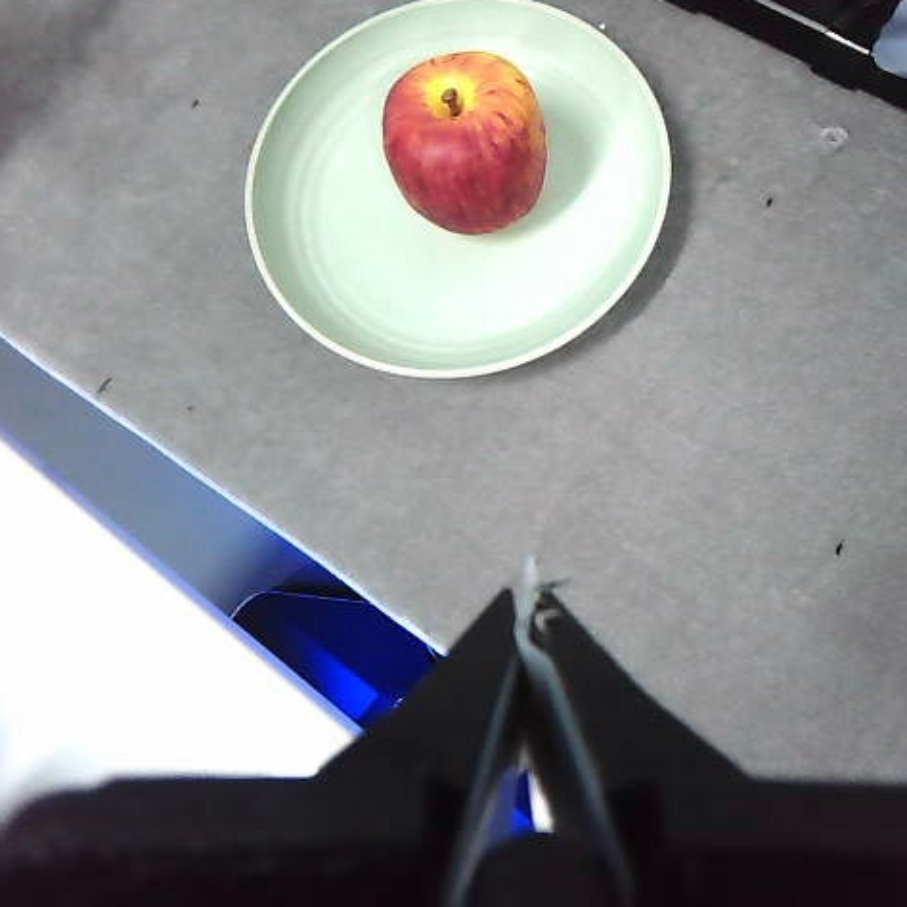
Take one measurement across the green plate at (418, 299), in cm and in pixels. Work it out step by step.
Physical size ≈ 19.9 cm
Opposite edges: (247, 185), (668, 185)
Apparent size = 668 − 247 = 421 px
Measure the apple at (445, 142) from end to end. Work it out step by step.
Physical size ≈ 7.0 cm
Opposite edges: (383, 142), (546, 142)
Apparent size = 546 − 383 = 163 px
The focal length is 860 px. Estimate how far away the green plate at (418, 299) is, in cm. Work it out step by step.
Distance = focal length × physical size / apparent size = 860 × 19.9 / 421 = 40.7 cm
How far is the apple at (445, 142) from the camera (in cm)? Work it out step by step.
Distance = focal length × physical size / apparent size = 860 × 7.0 / 163 = 36.9 cm
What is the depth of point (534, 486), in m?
0.39
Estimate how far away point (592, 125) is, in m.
0.42
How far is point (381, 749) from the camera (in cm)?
8.3
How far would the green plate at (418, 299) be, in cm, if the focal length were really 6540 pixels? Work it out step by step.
Distance = focal length × physical size / apparent size = 6540 × 19.9 / 421 = 309.1 cm
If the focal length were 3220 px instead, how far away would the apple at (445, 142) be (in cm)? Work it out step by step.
Distance = focal length × physical size / apparent size = 3220 × 7.0 / 163 = 138.3 cm
